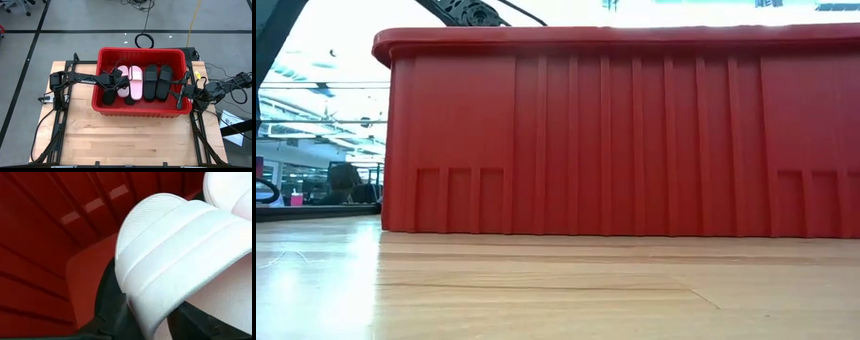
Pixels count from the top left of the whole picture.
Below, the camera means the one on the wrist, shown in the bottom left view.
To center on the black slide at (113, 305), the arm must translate left.
